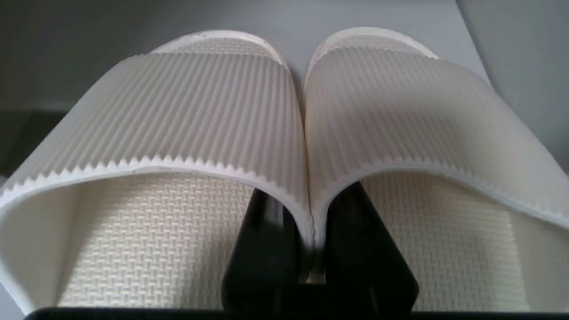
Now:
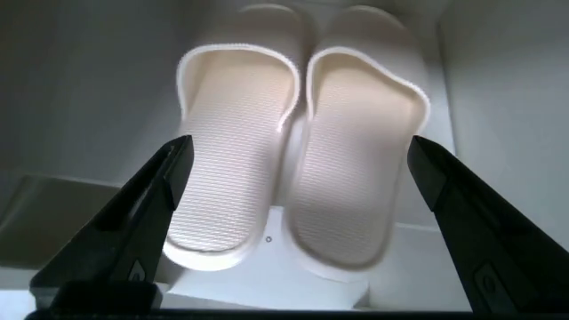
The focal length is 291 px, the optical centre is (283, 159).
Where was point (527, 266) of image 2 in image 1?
on the gripper
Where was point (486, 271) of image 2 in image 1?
on the gripper
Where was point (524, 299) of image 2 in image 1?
on the gripper
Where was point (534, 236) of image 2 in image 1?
on the gripper
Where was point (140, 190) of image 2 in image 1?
on the gripper
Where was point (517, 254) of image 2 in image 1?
on the gripper
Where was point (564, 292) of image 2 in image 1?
on the gripper
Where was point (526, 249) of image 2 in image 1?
on the gripper
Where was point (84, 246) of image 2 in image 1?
on the gripper
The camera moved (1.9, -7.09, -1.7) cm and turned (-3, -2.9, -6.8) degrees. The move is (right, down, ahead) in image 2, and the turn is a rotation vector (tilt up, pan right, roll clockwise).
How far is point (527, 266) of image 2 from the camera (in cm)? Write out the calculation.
Same point in image 1: it moves with the camera, so can't triangulate
Depth ≈ 6.9 cm
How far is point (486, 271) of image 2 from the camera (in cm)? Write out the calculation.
Same point in image 1: it moves with the camera, so can't triangulate
Depth ≈ 8.3 cm
